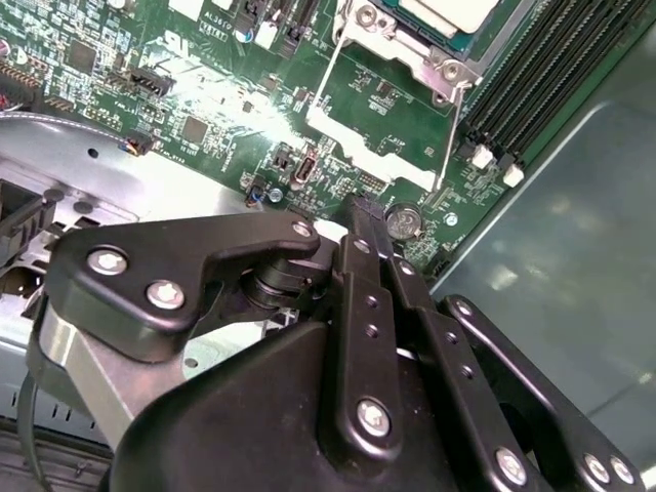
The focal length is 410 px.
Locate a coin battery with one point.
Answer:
[403,219]

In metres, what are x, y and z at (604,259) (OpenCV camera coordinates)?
(0.108, 0.006, 0.156)

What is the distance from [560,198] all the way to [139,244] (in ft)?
0.612

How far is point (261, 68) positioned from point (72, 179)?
5.33 inches

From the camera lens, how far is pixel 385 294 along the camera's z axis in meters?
0.101

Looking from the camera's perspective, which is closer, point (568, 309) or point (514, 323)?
point (568, 309)

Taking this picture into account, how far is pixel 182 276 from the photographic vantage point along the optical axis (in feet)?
0.252

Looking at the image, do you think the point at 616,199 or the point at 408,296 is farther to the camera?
the point at 616,199

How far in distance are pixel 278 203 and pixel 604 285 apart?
15.9 cm

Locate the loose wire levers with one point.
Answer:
(452, 134)

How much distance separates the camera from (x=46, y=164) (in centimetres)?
23.1

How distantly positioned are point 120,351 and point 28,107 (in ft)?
0.626

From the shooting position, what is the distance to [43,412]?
202mm

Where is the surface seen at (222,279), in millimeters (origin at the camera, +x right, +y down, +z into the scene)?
(-25, 9, 97)

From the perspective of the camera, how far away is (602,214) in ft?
0.543

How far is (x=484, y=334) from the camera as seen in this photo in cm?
11.1

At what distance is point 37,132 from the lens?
22.2 centimetres

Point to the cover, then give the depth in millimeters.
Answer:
(395, 39), 179 millimeters

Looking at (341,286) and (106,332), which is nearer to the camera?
(106,332)

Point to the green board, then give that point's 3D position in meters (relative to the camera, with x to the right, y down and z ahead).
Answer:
(206, 92), at (-0.059, -0.074, 0.197)

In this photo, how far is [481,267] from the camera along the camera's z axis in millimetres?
222
